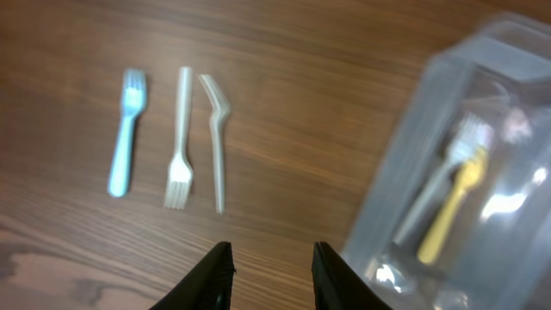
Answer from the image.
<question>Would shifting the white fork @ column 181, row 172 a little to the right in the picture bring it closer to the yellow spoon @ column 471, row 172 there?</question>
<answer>yes</answer>
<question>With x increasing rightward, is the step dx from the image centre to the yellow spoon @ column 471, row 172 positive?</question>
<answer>yes</answer>
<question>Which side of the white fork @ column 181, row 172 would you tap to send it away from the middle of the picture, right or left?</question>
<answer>right</answer>
